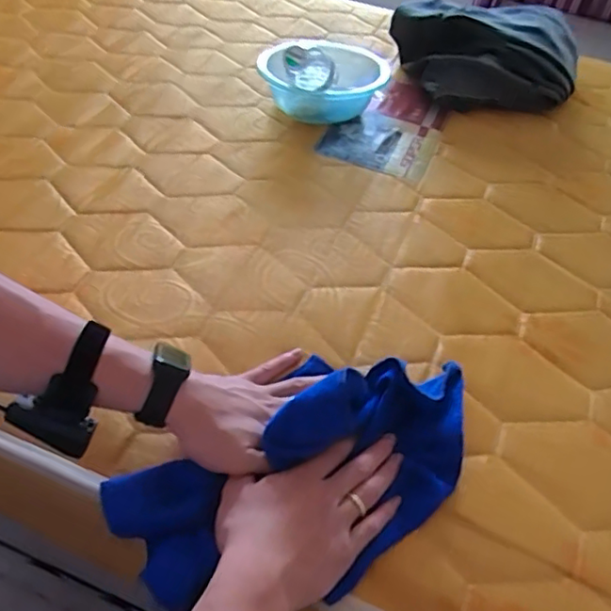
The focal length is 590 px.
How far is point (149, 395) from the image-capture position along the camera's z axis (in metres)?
0.468

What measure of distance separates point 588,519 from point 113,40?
1061mm

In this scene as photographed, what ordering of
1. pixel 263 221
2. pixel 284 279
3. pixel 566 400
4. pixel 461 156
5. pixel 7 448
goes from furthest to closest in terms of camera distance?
1. pixel 461 156
2. pixel 263 221
3. pixel 284 279
4. pixel 566 400
5. pixel 7 448

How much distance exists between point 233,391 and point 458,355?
9.44 inches

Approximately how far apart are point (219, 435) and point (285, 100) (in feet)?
1.959

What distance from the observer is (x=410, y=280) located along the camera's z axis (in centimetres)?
68.0

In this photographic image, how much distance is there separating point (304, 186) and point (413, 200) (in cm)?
14.7

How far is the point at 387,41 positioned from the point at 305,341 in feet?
2.576

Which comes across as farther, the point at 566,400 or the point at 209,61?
the point at 209,61

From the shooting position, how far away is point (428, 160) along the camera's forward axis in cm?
85.9

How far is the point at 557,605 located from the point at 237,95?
2.689ft

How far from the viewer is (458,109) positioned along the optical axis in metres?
0.962

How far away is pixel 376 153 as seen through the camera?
34.29 inches

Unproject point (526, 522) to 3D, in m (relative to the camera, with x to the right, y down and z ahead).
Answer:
(0.181, 0.179, 0.494)

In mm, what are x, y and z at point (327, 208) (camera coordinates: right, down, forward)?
(28, -126, 765)

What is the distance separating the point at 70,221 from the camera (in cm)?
70.4

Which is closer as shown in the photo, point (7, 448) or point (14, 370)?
point (14, 370)

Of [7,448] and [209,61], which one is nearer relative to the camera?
[7,448]

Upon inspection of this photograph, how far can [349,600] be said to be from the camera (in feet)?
1.507

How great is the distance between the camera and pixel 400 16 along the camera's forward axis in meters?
1.018

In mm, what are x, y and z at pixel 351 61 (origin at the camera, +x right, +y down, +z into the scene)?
(79, -420, 1012)

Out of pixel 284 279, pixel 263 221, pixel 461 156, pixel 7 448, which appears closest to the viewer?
pixel 7 448

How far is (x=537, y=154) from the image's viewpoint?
87.8 centimetres
